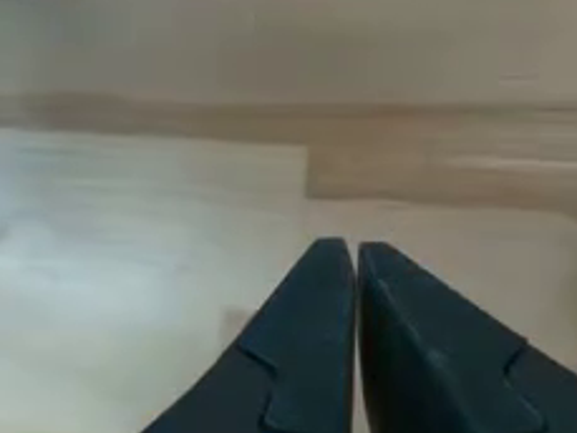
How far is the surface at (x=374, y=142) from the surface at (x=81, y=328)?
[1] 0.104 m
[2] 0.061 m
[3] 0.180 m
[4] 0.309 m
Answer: 1
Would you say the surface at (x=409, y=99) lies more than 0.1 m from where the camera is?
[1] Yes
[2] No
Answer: 1
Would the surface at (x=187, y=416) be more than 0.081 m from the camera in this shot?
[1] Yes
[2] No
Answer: 2
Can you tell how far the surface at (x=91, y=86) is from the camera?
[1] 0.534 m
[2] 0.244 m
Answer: 2
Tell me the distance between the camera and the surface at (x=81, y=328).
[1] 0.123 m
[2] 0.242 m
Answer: 2
